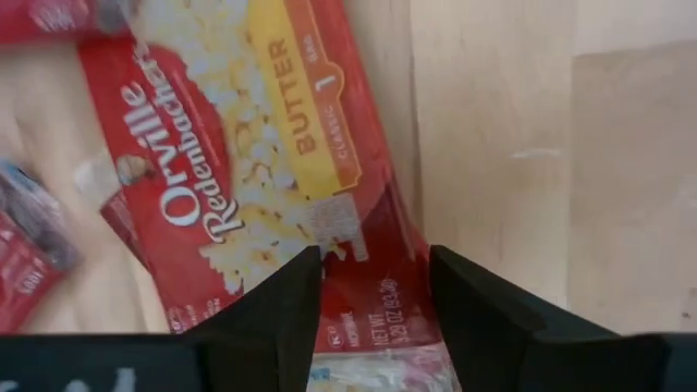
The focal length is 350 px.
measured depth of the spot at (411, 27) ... 5 inches
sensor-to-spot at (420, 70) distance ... 5 inches
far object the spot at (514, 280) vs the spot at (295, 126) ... The spot at (514, 280)
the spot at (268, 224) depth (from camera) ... 4 inches
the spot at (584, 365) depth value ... 2 inches
